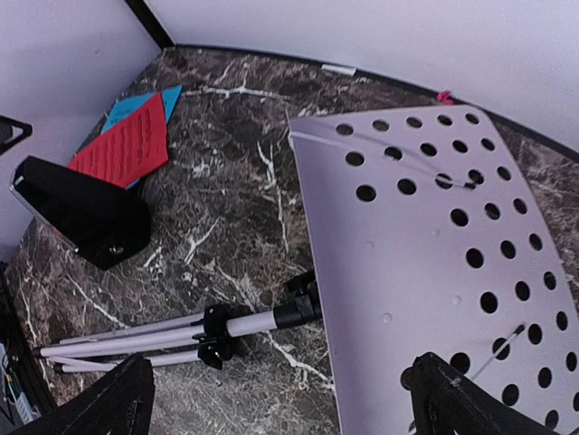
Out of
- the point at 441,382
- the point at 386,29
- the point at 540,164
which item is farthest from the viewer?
the point at 386,29

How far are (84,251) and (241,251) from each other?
0.750 feet

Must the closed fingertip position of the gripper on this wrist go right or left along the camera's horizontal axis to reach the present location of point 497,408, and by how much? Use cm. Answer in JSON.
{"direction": "right", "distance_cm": 5.2}

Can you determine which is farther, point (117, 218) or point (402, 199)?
point (117, 218)

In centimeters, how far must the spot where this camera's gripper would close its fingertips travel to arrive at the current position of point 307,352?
21.7

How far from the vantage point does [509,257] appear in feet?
0.78

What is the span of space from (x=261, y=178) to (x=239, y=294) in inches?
5.96

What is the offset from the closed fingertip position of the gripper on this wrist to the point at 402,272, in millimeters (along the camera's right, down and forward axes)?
(103, -6, 154)

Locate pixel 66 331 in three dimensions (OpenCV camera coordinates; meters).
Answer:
(-0.353, 0.185, 0.403)

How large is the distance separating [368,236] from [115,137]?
21.41 inches

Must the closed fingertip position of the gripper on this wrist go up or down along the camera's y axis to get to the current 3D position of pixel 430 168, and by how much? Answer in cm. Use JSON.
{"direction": "up", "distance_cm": 10.4}

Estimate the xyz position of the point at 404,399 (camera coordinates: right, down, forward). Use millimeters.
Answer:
(96, 139, 199)

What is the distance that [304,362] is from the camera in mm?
289

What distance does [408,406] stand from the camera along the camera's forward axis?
19.5 cm

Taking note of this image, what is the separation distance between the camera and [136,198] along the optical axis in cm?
42.6

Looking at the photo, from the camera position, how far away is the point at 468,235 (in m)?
0.26

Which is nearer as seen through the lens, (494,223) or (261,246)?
(494,223)

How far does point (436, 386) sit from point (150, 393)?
0.10 m

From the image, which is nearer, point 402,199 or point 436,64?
point 402,199

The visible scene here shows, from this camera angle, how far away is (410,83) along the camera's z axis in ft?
1.34

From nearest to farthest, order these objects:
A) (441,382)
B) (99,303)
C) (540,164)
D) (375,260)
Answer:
1. (441,382)
2. (375,260)
3. (540,164)
4. (99,303)

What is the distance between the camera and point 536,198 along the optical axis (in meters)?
0.27

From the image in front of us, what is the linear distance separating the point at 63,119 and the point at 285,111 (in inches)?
21.59

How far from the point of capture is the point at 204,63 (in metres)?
0.57

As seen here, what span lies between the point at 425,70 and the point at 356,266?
0.31 meters

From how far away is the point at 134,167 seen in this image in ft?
1.60

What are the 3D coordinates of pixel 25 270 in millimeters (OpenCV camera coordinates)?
(-552, 113, 506)
